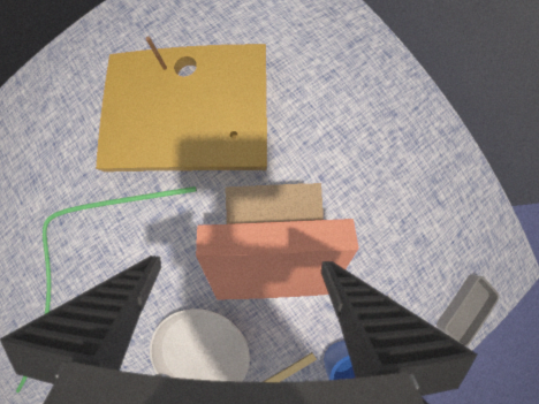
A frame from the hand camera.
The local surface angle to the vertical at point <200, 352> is 90 deg.
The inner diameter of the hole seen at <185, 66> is 1.1 inches.
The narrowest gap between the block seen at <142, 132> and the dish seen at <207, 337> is 6.0 inches.
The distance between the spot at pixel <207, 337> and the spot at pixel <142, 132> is 9.5 inches.
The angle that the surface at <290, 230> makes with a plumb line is 63 deg.
